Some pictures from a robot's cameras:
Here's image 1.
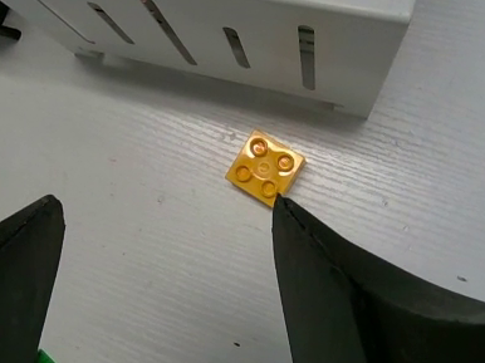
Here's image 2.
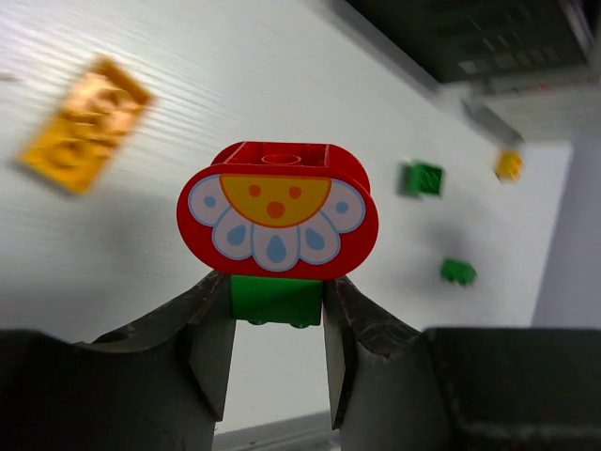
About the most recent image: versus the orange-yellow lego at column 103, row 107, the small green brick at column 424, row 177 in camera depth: farther
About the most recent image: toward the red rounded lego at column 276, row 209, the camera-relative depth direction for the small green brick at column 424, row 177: closer
